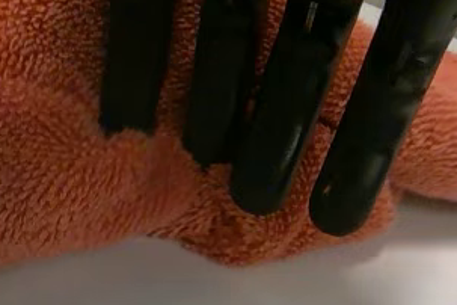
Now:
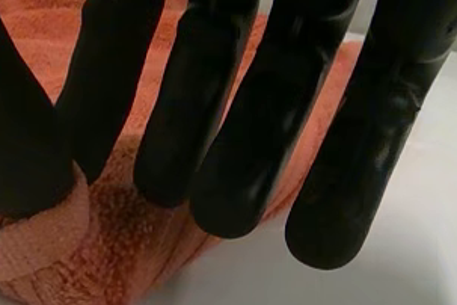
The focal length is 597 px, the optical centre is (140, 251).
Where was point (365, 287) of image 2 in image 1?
out of view
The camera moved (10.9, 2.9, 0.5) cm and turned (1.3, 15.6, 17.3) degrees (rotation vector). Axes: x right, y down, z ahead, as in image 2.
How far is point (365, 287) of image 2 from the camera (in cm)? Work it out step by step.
Same point in image 1: out of view, so can't triangulate
Depth ~ 19.1 cm
